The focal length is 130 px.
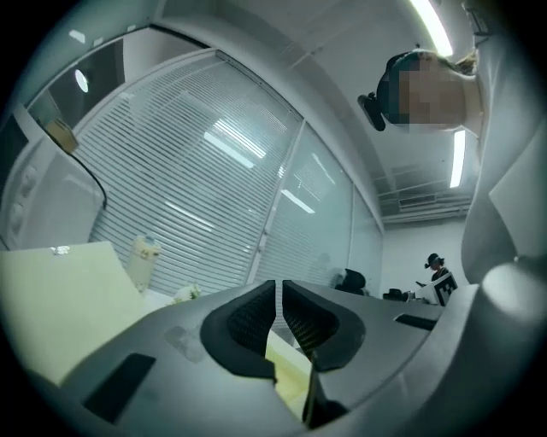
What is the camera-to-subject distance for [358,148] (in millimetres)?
2007

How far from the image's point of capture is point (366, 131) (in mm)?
1653

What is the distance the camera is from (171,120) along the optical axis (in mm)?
429

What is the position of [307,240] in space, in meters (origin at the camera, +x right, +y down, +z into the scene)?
(0.222, 0.156, 0.882)

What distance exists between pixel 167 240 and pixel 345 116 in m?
2.61

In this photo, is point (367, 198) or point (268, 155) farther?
point (367, 198)

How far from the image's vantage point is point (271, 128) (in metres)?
0.82

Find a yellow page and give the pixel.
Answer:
(61, 299)

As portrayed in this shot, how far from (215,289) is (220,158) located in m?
0.62

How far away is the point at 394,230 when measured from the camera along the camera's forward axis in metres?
2.50

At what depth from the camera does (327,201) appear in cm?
111.7

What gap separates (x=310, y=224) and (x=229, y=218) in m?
0.58

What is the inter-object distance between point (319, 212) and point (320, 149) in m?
0.69

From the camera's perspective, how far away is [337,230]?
1.16m

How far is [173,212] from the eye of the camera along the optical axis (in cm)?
43.8

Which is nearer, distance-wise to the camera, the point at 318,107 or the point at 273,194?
the point at 273,194

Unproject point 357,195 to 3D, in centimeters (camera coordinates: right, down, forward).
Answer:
(119.9, -33.7, 169.1)

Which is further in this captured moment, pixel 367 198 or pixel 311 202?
pixel 367 198
